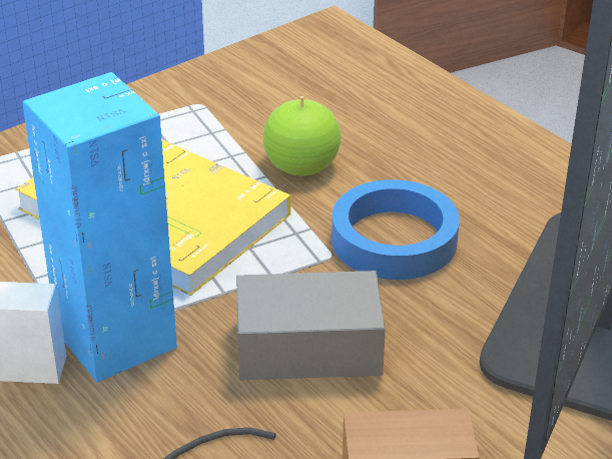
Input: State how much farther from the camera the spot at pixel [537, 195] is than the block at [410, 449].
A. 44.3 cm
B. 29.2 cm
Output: B. 29.2 cm
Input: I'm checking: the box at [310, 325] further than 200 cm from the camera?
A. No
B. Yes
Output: A. No
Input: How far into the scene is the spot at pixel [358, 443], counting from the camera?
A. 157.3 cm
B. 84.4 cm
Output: B. 84.4 cm
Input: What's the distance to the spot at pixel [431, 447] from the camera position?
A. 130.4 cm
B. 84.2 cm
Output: B. 84.2 cm
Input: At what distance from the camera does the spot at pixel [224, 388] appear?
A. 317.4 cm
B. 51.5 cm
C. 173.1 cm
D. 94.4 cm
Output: D. 94.4 cm
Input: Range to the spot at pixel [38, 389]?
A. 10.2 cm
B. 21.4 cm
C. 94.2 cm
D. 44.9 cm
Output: C. 94.2 cm
